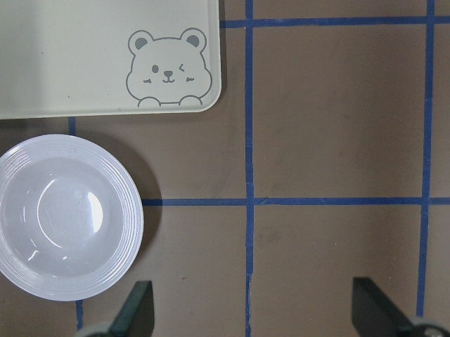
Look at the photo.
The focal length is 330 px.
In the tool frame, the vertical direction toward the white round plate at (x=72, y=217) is down.
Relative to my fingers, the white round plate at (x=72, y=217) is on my left.
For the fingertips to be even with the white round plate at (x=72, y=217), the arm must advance 29.2 cm.
